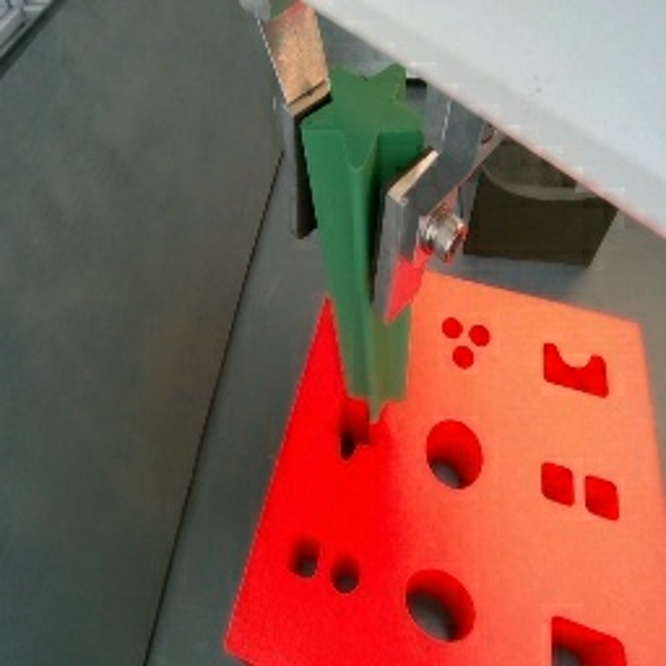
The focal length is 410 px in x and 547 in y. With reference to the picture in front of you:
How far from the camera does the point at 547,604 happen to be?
0.22 meters

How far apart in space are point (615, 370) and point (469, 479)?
4.56 inches

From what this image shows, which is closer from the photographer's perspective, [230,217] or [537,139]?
[537,139]

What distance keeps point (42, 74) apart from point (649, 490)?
1.505ft

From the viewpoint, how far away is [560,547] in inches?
9.07

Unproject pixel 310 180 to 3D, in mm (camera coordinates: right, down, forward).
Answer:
(-5, -38, 135)

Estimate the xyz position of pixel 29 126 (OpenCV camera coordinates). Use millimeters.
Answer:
(-206, -110, 281)

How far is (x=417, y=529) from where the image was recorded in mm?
239

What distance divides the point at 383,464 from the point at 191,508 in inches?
5.85

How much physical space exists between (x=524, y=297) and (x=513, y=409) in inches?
3.00

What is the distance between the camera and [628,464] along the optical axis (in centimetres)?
25.0

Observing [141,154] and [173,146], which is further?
[173,146]

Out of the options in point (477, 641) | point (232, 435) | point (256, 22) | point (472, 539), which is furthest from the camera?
point (256, 22)

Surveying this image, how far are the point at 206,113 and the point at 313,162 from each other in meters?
0.33

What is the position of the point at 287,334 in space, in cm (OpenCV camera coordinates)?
(-3.4, -0.1, 36.9)

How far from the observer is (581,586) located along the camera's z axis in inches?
8.71

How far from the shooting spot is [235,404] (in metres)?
0.34

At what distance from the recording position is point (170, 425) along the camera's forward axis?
0.30 meters

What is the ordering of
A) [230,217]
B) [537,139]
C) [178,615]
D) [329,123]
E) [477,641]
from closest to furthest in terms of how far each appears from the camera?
1. [537,139]
2. [329,123]
3. [477,641]
4. [178,615]
5. [230,217]

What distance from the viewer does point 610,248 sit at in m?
0.40

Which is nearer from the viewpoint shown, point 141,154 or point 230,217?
point 141,154

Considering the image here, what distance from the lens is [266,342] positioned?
367 mm

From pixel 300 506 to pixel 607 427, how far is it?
201 millimetres
